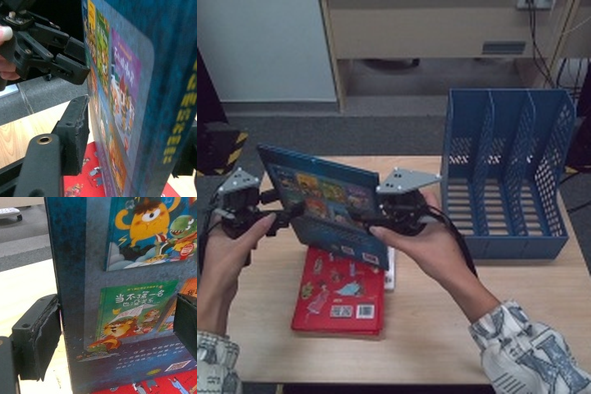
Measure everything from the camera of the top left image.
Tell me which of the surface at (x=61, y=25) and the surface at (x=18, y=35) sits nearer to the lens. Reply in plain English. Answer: Of the surface at (x=18, y=35) and the surface at (x=61, y=25), the one nearer the lens is the surface at (x=18, y=35).
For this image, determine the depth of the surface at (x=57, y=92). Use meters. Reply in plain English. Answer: In camera coordinates, the surface at (x=57, y=92) has a depth of 1.57m.
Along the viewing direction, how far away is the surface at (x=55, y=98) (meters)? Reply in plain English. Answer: The distance from the camera to the surface at (x=55, y=98) is 1.50m.
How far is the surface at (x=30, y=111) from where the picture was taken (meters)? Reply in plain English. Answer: The surface at (x=30, y=111) is at a depth of 1.40m.
